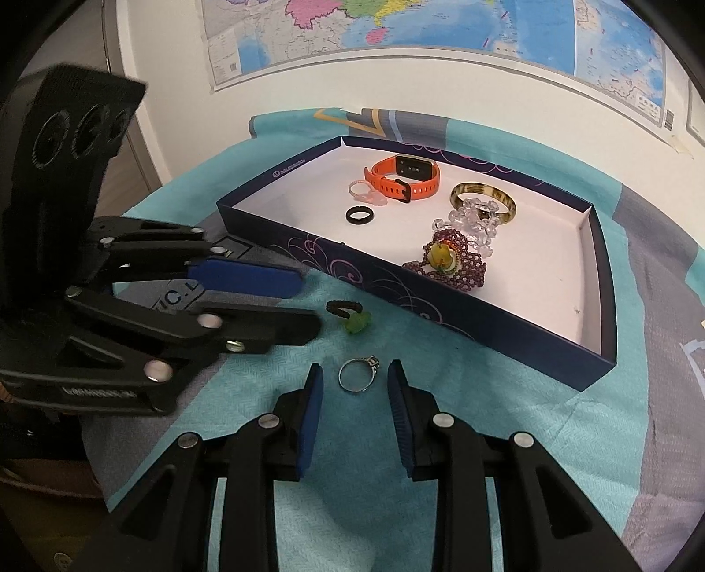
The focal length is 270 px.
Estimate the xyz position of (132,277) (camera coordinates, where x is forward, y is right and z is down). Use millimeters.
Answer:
(108, -118, -14)

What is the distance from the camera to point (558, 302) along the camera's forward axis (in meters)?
0.141

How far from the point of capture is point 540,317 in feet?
0.448

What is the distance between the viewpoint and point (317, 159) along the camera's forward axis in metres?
0.275

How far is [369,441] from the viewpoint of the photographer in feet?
0.354

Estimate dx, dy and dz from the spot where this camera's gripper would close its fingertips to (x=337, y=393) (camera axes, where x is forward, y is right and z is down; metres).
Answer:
(-0.005, -0.009, 0.006)

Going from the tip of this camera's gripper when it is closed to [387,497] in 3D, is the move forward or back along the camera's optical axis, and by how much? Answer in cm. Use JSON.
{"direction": "back", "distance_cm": 3.8}

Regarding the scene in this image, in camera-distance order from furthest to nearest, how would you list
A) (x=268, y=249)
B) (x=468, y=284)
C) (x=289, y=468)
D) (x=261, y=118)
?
(x=261, y=118) → (x=268, y=249) → (x=468, y=284) → (x=289, y=468)

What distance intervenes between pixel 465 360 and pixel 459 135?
0.313 metres

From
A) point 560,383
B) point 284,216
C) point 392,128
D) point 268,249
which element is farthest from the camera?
point 392,128

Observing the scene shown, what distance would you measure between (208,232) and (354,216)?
14.3cm

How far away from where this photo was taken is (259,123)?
1.515 feet

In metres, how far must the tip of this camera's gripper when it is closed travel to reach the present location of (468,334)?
0.062

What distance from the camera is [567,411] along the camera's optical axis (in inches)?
3.90

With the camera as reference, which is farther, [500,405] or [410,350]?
[410,350]

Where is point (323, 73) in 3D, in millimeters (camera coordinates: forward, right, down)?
(337, -53, -400)

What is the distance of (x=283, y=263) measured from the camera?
0.188m

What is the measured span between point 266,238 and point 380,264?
0.324 ft

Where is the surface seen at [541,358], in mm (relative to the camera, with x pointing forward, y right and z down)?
(109, 93, 27)

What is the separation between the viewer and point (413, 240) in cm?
18.8

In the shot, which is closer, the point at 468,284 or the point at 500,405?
the point at 500,405

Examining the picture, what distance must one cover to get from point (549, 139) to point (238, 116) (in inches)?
26.39

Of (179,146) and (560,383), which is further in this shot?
(179,146)

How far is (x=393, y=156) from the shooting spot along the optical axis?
245 mm

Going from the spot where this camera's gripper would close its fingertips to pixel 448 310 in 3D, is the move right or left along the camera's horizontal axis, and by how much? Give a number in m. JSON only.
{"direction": "right", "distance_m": 0.046}
